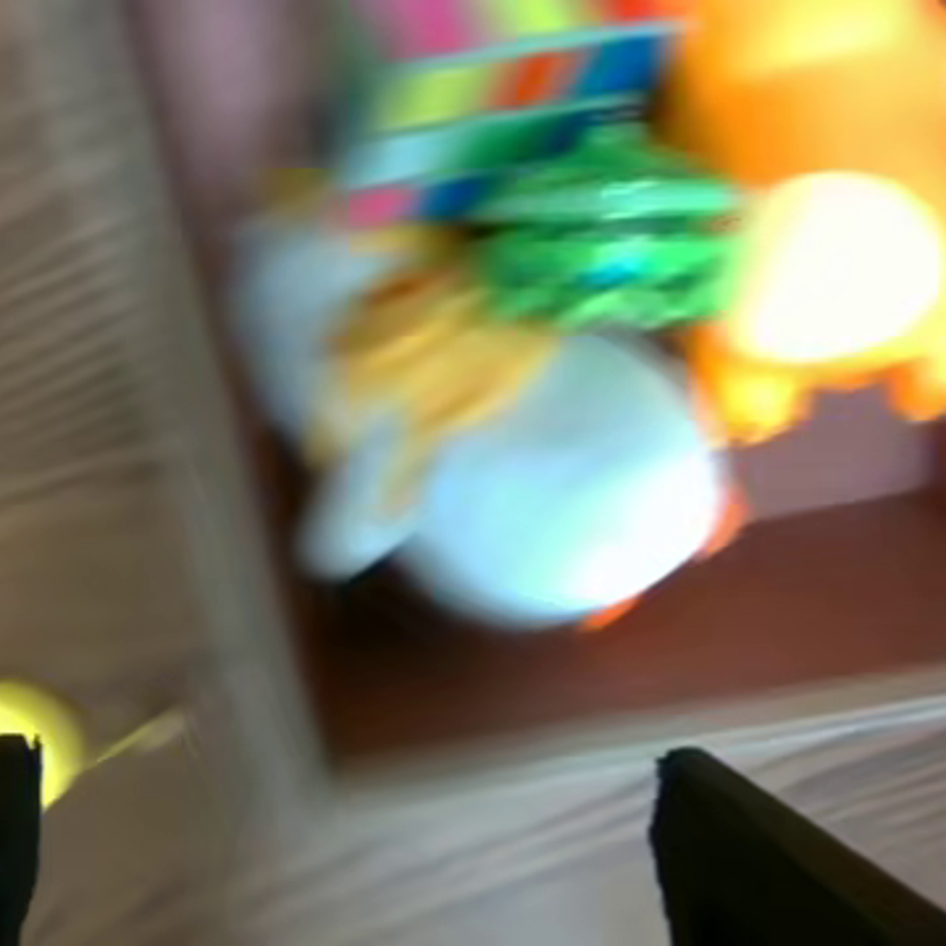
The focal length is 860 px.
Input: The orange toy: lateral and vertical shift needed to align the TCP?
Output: 3.8 inches to the right; 2.6 inches up.
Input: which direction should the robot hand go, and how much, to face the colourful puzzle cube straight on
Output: 0.8 inches to the right; 2.7 inches up.
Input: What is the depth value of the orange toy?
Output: ~6.4 inches.
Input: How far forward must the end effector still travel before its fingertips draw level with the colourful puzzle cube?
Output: ~3.5 inches.
